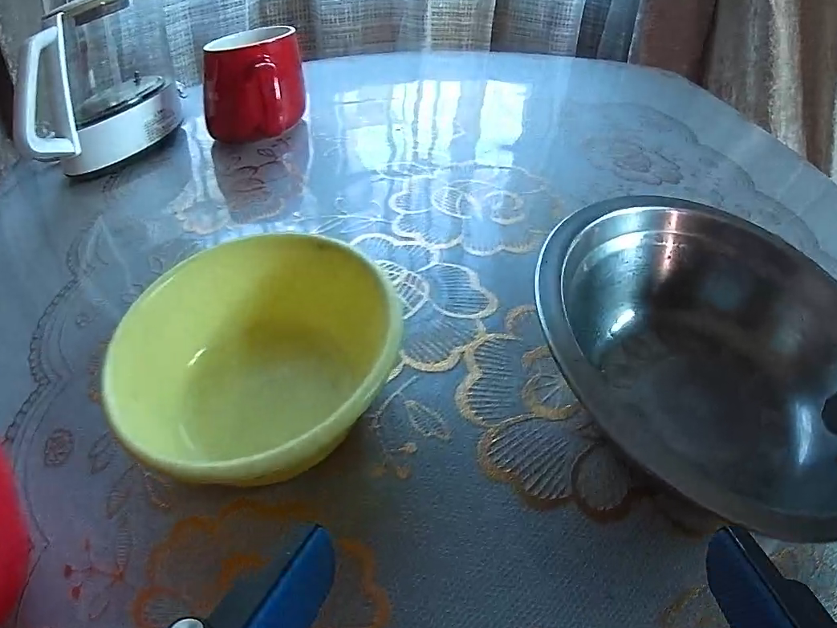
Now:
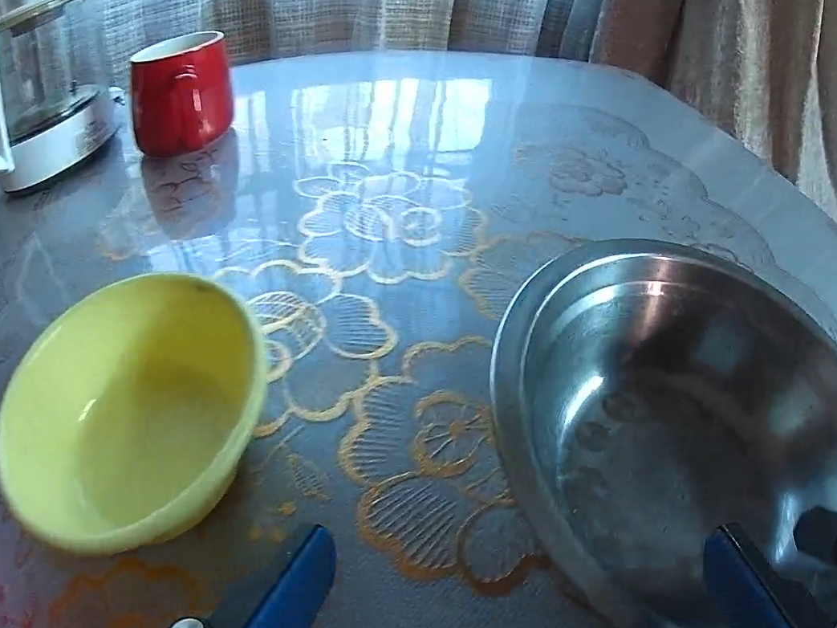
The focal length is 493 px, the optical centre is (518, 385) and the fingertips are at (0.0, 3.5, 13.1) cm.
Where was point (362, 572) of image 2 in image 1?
[485, 504]
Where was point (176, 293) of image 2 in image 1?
[293, 252]
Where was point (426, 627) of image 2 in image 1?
[547, 552]
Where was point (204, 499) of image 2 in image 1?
[333, 435]
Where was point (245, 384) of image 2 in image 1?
[376, 331]
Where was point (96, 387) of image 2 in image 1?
[208, 338]
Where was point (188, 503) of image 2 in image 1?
[318, 438]
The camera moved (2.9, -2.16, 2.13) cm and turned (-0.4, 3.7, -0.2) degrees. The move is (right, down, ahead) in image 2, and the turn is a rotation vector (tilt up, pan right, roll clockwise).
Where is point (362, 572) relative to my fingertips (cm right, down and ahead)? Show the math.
Match in image 1: (485, 504)
Lens distortion: too large to triangulate
Depth ≈ 15.0 cm
Right of the camera ≈ -5.2 cm
Down from the camera ≈ 6.3 cm
Offset = (right, down, depth) − fingertips = (-5.2, 6.3, 15.0) − (0.0, 3.5, 13.1) = (-5.2, 2.8, 1.9) cm
Between the fingers? no
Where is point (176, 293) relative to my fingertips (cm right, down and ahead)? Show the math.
Match in image 1: (293, 252)
Lens distortion: too large to triangulate
Depth ≈ 15.7 cm
Right of the camera ≈ -13.5 cm
Down from the camera ≈ -3.6 cm
Offset = (right, down, depth) − fingertips = (-13.5, -3.6, 15.7) − (0.0, 3.5, 13.1) = (-13.5, -7.1, 2.6) cm
Between the fingers? no
